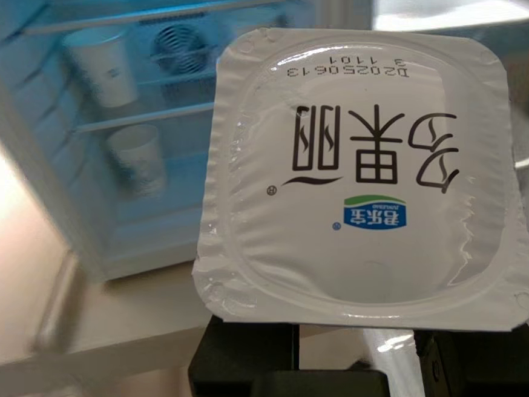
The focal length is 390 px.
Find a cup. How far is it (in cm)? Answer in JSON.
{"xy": [95, 44], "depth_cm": 48.5}
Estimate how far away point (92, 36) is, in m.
0.485
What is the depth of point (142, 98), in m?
0.566
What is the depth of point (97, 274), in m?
0.538
